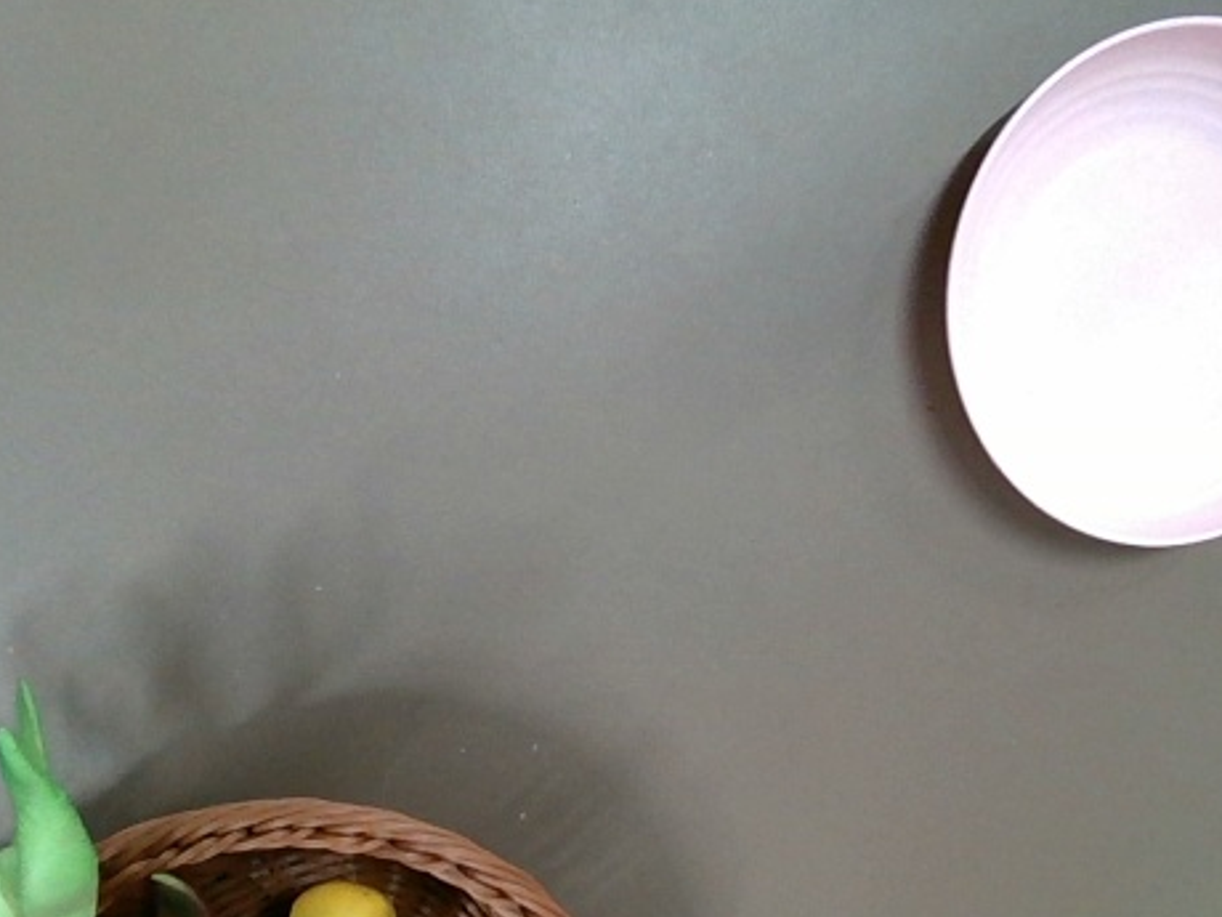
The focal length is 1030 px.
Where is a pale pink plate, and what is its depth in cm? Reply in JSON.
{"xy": [1183, 243], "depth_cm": 41.2}
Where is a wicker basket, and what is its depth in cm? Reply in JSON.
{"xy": [245, 881], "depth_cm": 39.4}
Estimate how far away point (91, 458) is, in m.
0.365
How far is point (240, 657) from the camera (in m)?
0.386
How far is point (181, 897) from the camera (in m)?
0.333
